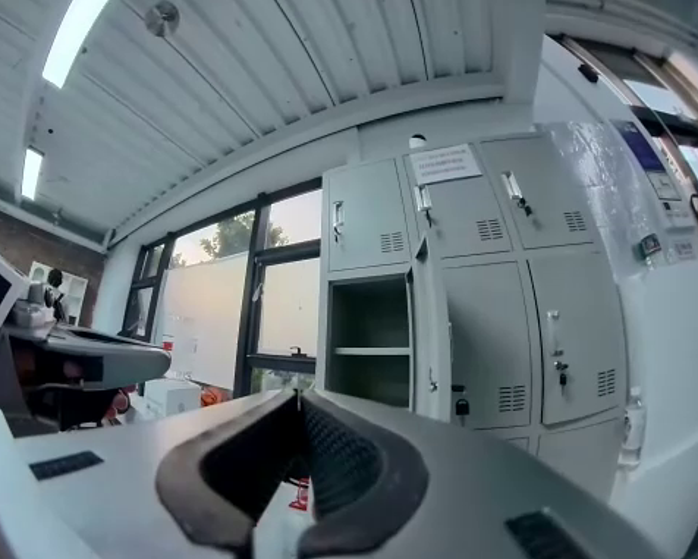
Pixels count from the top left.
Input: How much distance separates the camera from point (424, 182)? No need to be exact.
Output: 71 centimetres
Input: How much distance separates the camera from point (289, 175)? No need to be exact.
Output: 184 centimetres
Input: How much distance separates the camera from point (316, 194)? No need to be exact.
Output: 186 centimetres
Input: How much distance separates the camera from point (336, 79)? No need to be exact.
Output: 132 centimetres
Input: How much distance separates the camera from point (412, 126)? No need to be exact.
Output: 140 centimetres
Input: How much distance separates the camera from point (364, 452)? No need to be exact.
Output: 7 centimetres
